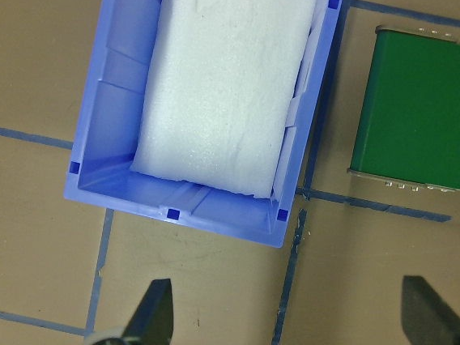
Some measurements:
**Question:** Give the two-axis move, ignoring depth, that centers the gripper on the blue bin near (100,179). (Unit: millimetres)
**Answer:** 165 to the left, 8 up

**Question:** Please estimate how far the blue bin lies ahead of the gripper tips along its pointing axis. (Unit: millimetres) Digits only.
**Answer:** 211

